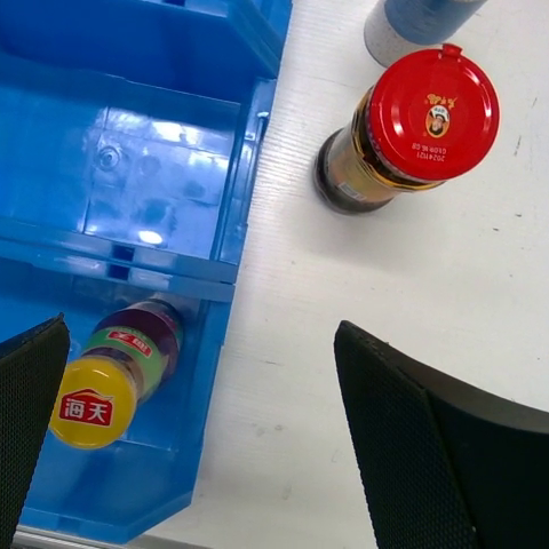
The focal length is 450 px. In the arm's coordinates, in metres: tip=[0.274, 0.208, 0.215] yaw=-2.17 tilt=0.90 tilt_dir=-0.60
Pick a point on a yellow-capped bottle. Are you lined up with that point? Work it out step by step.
Yellow-capped bottle: pixel (133, 348)
Going straight down, the gripper lands at: (209, 309)
Gap right in the picture: about -0.032 m
Gap up in the picture: about -0.013 m
Picture right, in the arm's axes = (cos(yaw), sin(yaw)) = (cos(-2.17), sin(-2.17)) = (-0.564, -0.826)
Picture up, in the arm's axes = (-sin(yaw), cos(yaw)) = (0.826, -0.564)
Move = gap right * picture right + gap up * picture up = -0.032 * (-0.564, -0.826) + (-0.013) * (0.826, -0.564) = (0.007, 0.034) m
Target = tip + move = (0.274, 0.208) + (0.007, 0.034) = (0.281, 0.242) m
Distance to move = sqrt(0.007^2 + 0.034^2) = 0.035 m
Lined up (within 0.02 m)? 0.035 >= 0.02, so no
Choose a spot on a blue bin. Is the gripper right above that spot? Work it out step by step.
Blue bin: pixel (93, 128)
Going straight down, the gripper lands at: (209, 309)
Gap right in the picture: about -0.093 m
Gap up in the picture: about 0.138 m
Picture right, in the arm's axes = (cos(yaw), sin(yaw)) = (cos(-2.17), sin(-2.17)) = (-0.564, -0.826)
Picture up, in the arm's axes = (-sin(yaw), cos(yaw)) = (0.826, -0.564)
Move = gap right * picture right + gap up * picture up = -0.093 * (-0.564, -0.826) + 0.138 * (0.826, -0.564) = (0.166, -0.001) m
Target = tip + move = (0.274, 0.208) + (0.166, -0.001) = (0.440, 0.207) m
Distance to move = sqrt(0.166^2 + (-0.001)^2) = 0.166 m
Lined up (within 0.02 m)? 0.166 >= 0.02, so no
